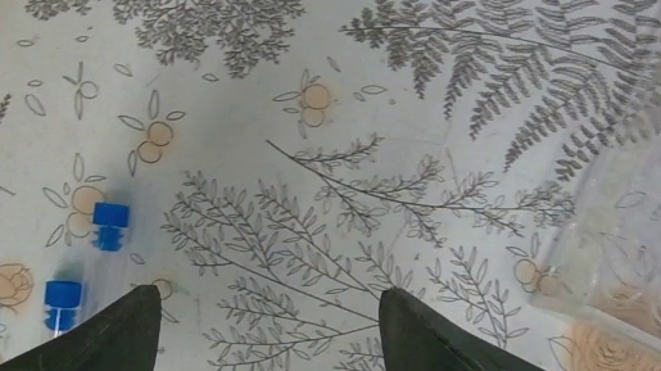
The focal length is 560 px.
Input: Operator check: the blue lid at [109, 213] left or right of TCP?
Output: Easy: left.
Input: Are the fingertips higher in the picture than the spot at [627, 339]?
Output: Yes.
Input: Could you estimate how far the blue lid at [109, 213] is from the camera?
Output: About 19.9 centimeters.
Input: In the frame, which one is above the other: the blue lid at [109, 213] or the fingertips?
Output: The blue lid at [109, 213] appears above the fingertips in the frame.
